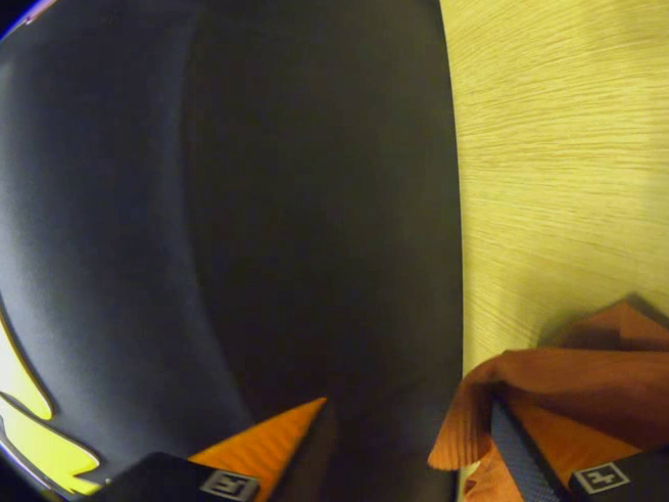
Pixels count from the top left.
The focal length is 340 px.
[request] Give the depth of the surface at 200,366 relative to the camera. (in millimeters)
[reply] It's roughly 184 millimeters from the lens.
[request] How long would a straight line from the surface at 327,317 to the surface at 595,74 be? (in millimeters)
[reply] My estimate is 238 millimeters.
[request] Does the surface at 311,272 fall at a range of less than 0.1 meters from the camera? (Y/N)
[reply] N
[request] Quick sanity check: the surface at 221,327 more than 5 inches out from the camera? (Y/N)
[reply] Y
